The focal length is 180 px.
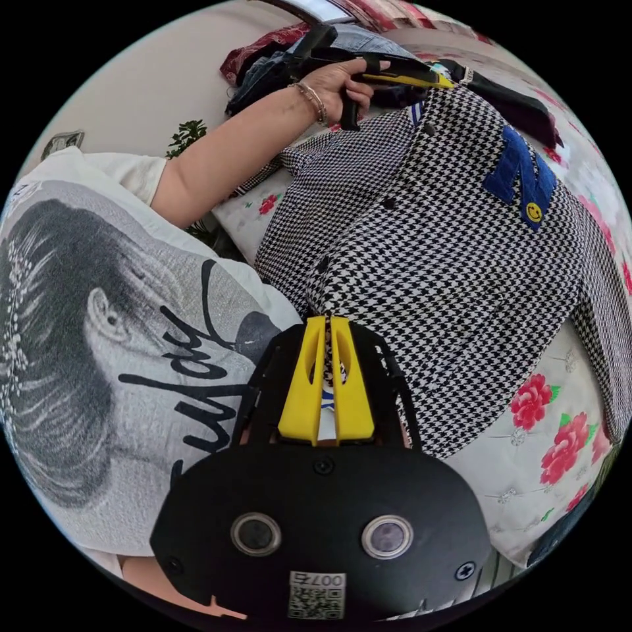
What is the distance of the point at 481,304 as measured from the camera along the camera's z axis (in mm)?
188

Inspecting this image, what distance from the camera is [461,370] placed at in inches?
8.08

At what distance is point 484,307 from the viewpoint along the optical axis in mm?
186

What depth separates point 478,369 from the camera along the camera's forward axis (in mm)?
190

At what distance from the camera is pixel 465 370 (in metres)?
0.201

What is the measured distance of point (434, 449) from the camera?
21.0 centimetres
